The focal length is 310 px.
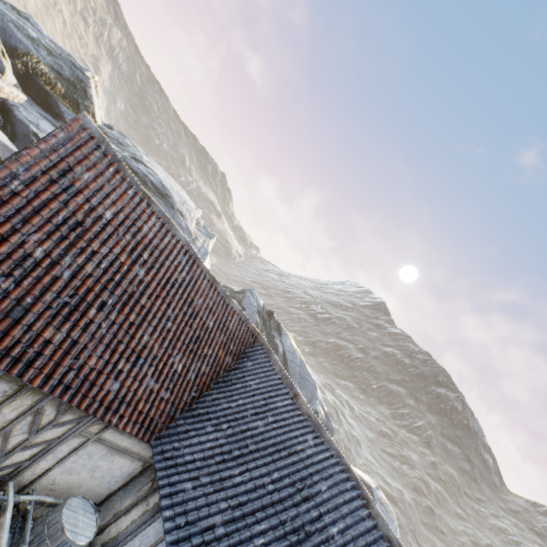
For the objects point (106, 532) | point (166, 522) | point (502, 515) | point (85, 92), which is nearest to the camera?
point (166, 522)

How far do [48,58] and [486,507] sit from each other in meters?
102

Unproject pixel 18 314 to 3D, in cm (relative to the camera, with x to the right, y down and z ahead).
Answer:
(-398, 65, 488)

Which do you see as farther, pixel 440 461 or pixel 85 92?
pixel 440 461

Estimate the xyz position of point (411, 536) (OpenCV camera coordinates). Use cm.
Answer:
(1782, 3416, 4003)

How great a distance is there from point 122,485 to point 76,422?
2489 millimetres

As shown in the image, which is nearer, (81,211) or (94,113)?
(81,211)

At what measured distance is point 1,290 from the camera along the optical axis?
15.3 ft

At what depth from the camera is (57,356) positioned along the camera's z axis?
207 inches

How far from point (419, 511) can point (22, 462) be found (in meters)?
61.9

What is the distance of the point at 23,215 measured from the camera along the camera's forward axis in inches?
198

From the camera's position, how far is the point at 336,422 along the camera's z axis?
46.0m

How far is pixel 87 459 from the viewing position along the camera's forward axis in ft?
20.8

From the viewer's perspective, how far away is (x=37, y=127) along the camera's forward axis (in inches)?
637

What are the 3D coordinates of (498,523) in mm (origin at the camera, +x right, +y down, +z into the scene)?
(47314, 52549, 64902)

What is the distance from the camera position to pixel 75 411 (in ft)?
18.7

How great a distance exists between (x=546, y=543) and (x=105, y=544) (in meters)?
106

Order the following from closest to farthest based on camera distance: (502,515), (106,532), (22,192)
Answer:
1. (22,192)
2. (106,532)
3. (502,515)

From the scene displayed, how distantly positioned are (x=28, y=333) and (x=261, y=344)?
21.9 ft

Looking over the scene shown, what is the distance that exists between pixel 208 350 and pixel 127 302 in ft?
9.33

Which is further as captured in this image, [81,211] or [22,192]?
[81,211]

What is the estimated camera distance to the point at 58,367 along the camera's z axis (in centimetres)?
526

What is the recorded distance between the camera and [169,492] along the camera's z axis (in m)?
5.90
